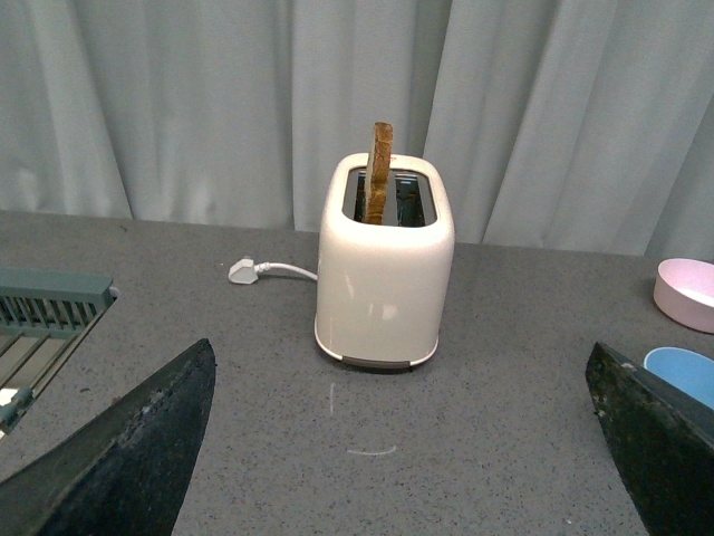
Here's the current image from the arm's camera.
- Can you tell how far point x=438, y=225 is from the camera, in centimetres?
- It's 41.2 cm away.
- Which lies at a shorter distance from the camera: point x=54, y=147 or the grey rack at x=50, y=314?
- The nearer one is the grey rack at x=50, y=314.
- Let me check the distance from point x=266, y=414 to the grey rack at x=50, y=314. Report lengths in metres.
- They're about 0.358 m apart.
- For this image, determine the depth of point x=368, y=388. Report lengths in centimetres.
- About 45.8 cm from the camera.
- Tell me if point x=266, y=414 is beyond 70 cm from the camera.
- No
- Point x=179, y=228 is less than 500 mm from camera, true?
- No
